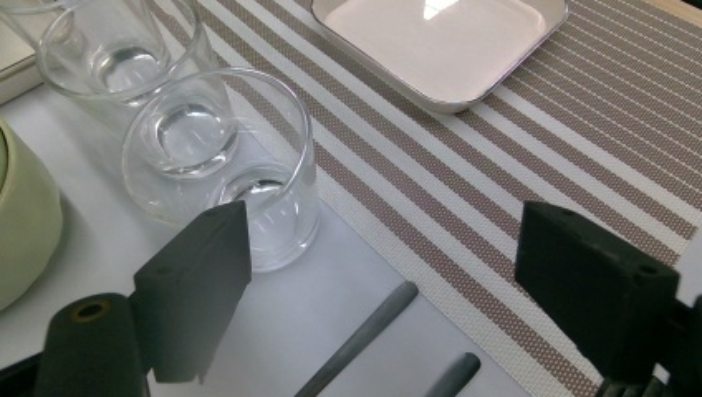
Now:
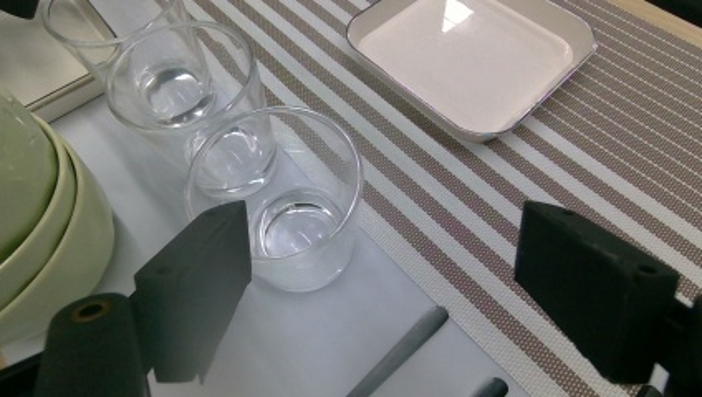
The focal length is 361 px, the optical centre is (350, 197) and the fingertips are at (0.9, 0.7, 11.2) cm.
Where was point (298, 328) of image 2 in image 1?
[263, 308]
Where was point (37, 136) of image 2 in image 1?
out of view
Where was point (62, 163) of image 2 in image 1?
out of view
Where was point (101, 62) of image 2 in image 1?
[42, 33]
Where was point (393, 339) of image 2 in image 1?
[361, 317]
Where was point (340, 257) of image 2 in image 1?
[303, 232]
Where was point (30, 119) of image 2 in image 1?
out of view
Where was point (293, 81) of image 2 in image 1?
[257, 58]
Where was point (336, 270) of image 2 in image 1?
[299, 245]
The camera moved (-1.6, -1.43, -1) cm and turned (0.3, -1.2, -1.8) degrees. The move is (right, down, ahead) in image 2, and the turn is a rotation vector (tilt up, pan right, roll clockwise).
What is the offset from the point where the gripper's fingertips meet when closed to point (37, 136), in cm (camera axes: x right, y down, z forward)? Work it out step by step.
Match in image 1: out of view, so can't triangulate
Depth ~ 15.2 cm
Right of the camera = (x - centre x) * depth / focal length = (37 - 350) * 15.2 / 361 = -13.2 cm
Down from the camera = (y - centre y) * depth / focal length = (136 - 197) * 15.2 / 361 = -2.6 cm
Offset = (right, down, depth) - fingertips = (-13.2, -2.6, 15.2) - (0.9, 0.7, 11.2) = (-14.1, -3.3, 4.0) cm
If I closed now, would that point be between the fingertips? no
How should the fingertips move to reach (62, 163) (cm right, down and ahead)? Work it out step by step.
Match in image 1: out of view, so can't triangulate
Depth ~ 16.5 cm
Right of the camera = (x - centre x) * depth / focal length = (62 - 350) * 16.5 / 361 = -13.2 cm
Down from the camera = (y - centre y) * depth / focal length = (163 - 197) * 16.5 / 361 = -1.6 cm
Offset = (right, down, depth) - fingertips = (-13.2, -1.6, 16.5) - (0.9, 0.7, 11.2) = (-14.1, -2.3, 5.3) cm
If I closed now, would that point be between the fingertips? no
